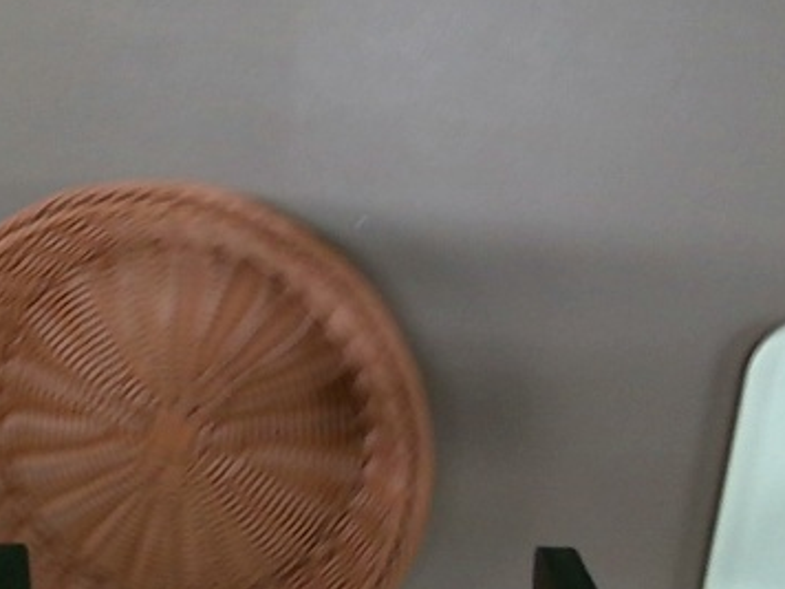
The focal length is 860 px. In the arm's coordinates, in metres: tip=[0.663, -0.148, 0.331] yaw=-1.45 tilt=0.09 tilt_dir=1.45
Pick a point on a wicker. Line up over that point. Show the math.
Wicker: pixel (162, 393)
Spot straight below the gripper: (372, 312)
Error right in the picture: about -0.127 m
Error up in the picture: about -0.058 m
Picture right, in the arm's axes = (cos(yaw), sin(yaw)) = (cos(-1.45), sin(-1.45)) = (0.121, -0.993)
Picture up, in the arm's axes = (-sin(yaw), cos(yaw)) = (0.993, 0.121)
Move = error right * picture right + error up * picture up = -0.127 * (0.121, -0.993) + (-0.058) * (0.993, 0.121) = (-0.073, 0.119) m
New position = tip + move = (0.663, -0.148) + (-0.073, 0.119) = (0.590, -0.029) m
Distance to move = sqrt((-0.073)^2 + 0.119^2) = 0.140 m
Lined up already (within 0.02 m)? 0.140 >= 0.02, so no
